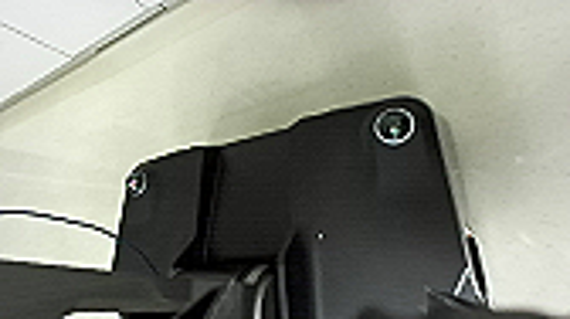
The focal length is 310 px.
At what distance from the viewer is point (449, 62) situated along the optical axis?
69.6 cm

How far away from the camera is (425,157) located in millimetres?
412

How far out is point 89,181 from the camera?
3.961 feet

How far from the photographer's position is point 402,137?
16.76 inches

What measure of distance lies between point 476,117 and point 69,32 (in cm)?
135.8

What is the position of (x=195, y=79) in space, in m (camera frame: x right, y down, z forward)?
(-0.305, -0.272, 1.052)

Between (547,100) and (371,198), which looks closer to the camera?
(371,198)

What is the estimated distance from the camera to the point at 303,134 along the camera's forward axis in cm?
50.6

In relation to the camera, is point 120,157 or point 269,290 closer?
point 269,290

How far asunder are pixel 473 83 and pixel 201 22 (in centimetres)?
88.7

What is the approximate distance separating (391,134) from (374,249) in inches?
6.30

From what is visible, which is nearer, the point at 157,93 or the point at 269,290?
the point at 269,290

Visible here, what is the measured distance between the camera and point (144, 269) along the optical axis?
58.7cm

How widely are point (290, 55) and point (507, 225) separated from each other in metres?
0.668

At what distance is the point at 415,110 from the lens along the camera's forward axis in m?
0.431

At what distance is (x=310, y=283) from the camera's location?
0.424 meters

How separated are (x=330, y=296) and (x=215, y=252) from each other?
0.778 feet

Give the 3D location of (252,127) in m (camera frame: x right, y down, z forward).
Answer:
(-0.092, -0.094, 0.902)

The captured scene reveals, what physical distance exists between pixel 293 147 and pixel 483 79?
46.2 centimetres

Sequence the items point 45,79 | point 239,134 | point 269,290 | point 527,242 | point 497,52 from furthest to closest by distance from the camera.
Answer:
point 45,79 > point 239,134 > point 497,52 > point 527,242 > point 269,290

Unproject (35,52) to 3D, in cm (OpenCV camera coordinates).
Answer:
(-98.5, -42.3, 121.7)

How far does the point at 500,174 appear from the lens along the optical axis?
604 mm

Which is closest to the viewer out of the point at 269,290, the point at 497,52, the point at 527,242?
the point at 269,290
